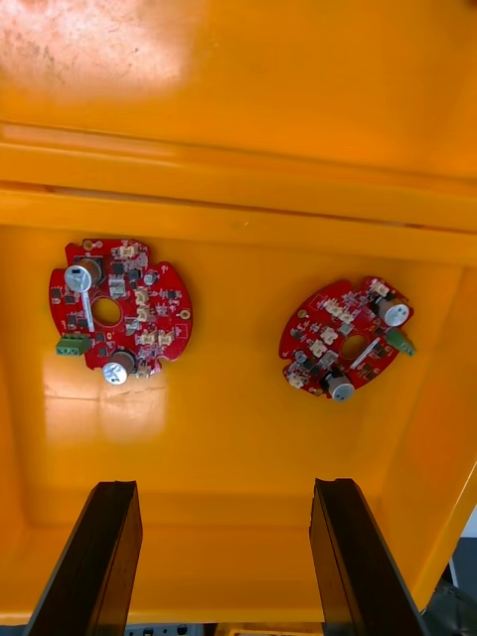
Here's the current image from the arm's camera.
I need the depth offset of pixel x=454, y=80 relative to pixel x=234, y=235, please.
roughly 3.7 cm
How far is pixel x=354, y=71 from where the picture was taken?
roughly 20.3 cm
How far is pixel x=312, y=90 from me, looking through this camera?
roughly 20.6 cm
